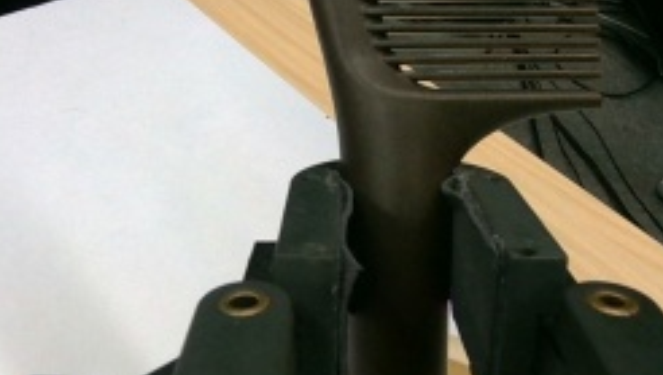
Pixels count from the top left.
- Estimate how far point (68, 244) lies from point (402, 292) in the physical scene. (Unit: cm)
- About 23.0 cm.
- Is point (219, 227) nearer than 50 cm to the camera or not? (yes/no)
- yes
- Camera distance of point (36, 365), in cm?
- Looks like 23.8 cm.
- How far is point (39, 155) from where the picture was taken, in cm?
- It's roughly 31.2 cm from the lens.
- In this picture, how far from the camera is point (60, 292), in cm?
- I'd estimate 26.0 cm.
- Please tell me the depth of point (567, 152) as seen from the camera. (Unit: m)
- It's about 1.339 m away.
